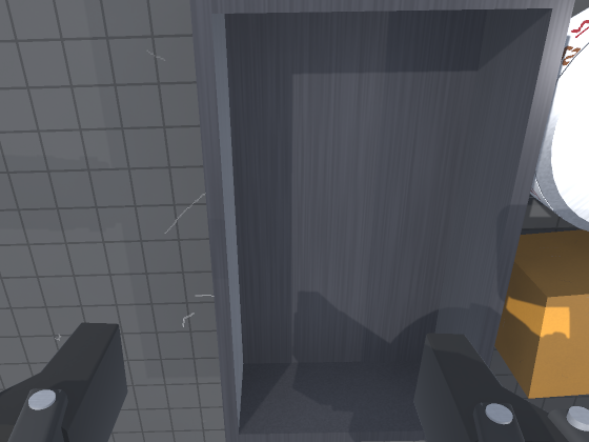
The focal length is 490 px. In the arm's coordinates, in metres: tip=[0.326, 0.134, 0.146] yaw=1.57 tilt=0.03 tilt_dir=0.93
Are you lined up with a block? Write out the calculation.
Block: pixel (577, 316)
Where the gripper would land: (269, 200)
Gap right in the image ≈ 0.117 m
Gap up in the image ≈ -0.025 m
Image right, in the arm's axes = (cos(yaw), sin(yaw)) = (cos(1.57), sin(1.57)) = (0.001, 1.000)
Image up, in the arm's axes = (-sin(yaw), cos(yaw)) = (-1.000, 0.001)
Move = gap right · image right + gap up · image up = 0.117 · (0.001, 1.000) + (-0.025) · (-1.000, 0.001) = (0.025, 0.117) m
Target = tip + move = (0.326, 0.134) + (0.025, 0.117) = (0.351, 0.251) m
Distance to move = √(0.025² + 0.117²) = 0.120 m
Lined up (within 0.02 m)? 0.120 ≥ 0.02, so no
